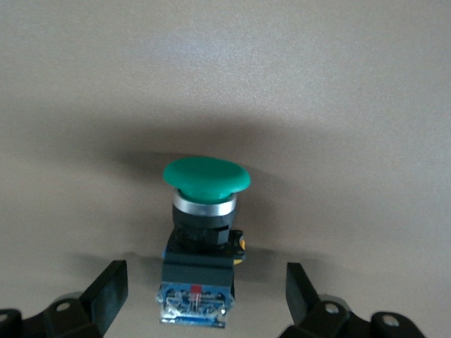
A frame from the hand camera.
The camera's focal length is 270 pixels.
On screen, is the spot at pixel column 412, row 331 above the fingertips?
No.
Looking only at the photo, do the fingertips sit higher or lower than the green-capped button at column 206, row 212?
In the photo, the fingertips appear lower than the green-capped button at column 206, row 212.
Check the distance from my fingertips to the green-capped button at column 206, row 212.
Around 6.4 centimetres to the green-capped button at column 206, row 212.
